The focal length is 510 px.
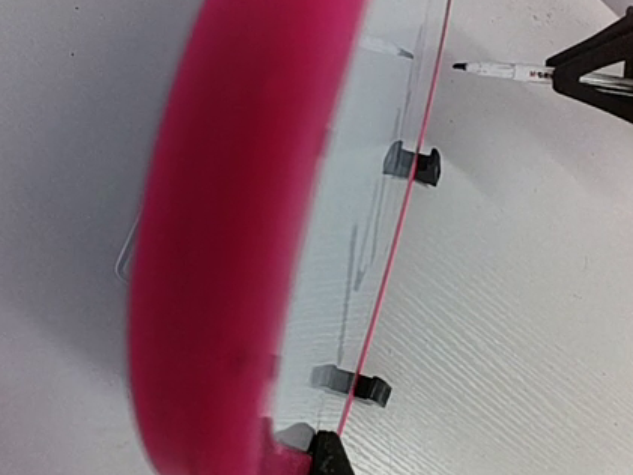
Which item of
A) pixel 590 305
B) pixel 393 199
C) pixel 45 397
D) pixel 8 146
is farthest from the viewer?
pixel 590 305

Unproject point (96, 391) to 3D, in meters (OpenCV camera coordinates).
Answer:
(-0.117, 0.085, 0.252)

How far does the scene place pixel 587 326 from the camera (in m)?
0.36

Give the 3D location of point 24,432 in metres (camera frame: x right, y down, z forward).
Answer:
(-0.155, 0.108, 0.232)

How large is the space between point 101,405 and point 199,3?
0.927 ft

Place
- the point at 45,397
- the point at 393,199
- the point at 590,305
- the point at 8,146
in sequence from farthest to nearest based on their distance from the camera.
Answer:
the point at 590,305 → the point at 393,199 → the point at 8,146 → the point at 45,397

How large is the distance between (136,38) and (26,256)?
0.550 feet

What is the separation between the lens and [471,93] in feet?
1.31

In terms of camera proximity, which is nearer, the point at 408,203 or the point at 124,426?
the point at 124,426

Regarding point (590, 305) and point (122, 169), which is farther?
point (590, 305)

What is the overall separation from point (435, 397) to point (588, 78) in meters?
0.21

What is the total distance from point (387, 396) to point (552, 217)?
209 mm

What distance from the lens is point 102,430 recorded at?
247 millimetres

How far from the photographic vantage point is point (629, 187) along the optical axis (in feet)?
1.41

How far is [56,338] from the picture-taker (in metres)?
0.25

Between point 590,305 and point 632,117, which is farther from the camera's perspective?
point 590,305

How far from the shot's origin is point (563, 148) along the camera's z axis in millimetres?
415

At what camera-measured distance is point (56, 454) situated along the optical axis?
234 millimetres

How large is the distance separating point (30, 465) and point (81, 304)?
0.315 feet

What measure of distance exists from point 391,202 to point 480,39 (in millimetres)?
203

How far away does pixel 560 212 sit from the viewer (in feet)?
1.28

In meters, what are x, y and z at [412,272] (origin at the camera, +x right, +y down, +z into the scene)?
(0.063, 0.023, 0.332)

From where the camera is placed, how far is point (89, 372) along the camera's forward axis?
0.25 m
